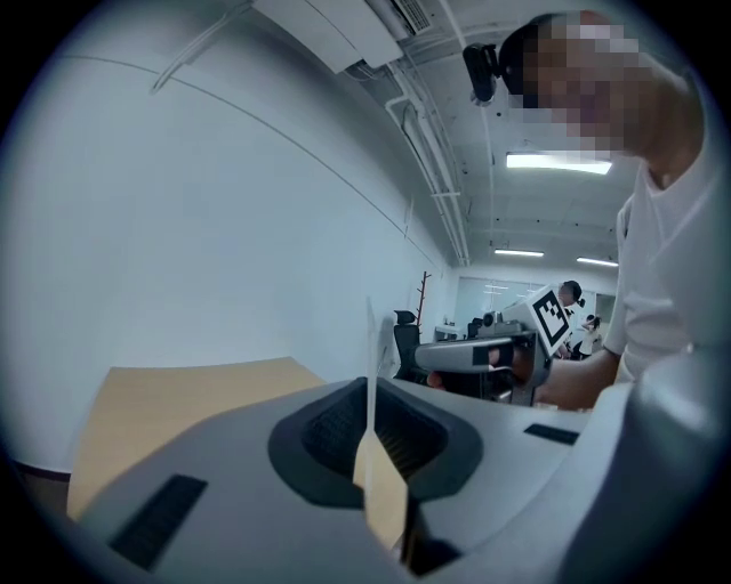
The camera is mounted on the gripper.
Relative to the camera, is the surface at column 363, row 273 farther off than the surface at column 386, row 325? No
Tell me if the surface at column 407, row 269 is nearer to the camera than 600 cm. Yes
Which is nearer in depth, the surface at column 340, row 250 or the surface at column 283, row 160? The surface at column 283, row 160
